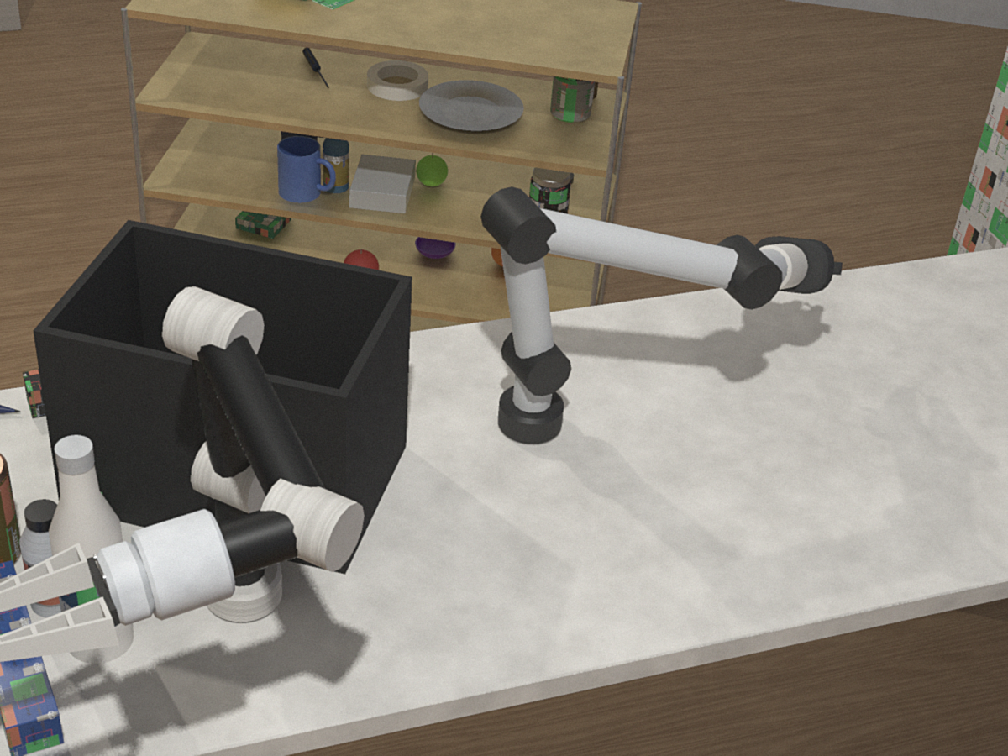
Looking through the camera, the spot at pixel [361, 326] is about 1.55 meters away.
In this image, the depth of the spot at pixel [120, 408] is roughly 1.44 meters.
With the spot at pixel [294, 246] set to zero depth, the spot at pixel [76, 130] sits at 0.68 meters.
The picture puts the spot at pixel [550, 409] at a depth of 1.66 meters.
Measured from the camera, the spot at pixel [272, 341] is 1.59 meters away.
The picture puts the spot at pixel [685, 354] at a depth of 1.81 meters.
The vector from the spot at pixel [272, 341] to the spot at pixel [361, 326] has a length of 0.11 meters.
